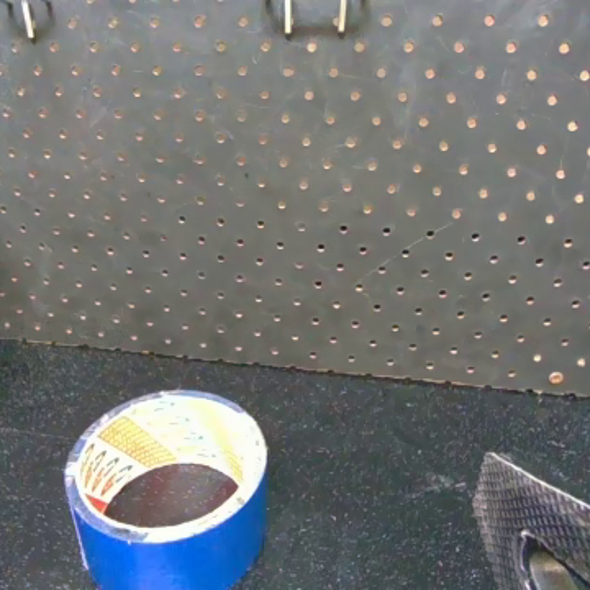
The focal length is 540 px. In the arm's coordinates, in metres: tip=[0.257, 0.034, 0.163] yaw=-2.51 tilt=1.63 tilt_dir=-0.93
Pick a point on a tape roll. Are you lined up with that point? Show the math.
Tape roll: pixel (169, 494)
Going straight down, the gripper lands: below the image
Gap right in the image ≈ -0.044 m
Gap up in the image ≈ 0.116 m
Image right, in the arm's axes = (cos(yaw), sin(yaw)) = (cos(-2.51), sin(-2.51)) = (-0.807, -0.590)
Image up, in the arm's axes = (-sin(yaw), cos(yaw)) = (0.590, -0.807)
Move = gap right * image right + gap up * image up = -0.044 * (-0.807, -0.590) + 0.116 * (0.590, -0.807) = (0.104, -0.068) m
New position = tip + move = (0.257, 0.034) + (0.104, -0.068) = (0.361, -0.034) m
Length of the move = sqrt(0.104^2 + (-0.068)^2) = 0.124 m
Lined up (within 0.02 m)? 0.124 >= 0.02, so no
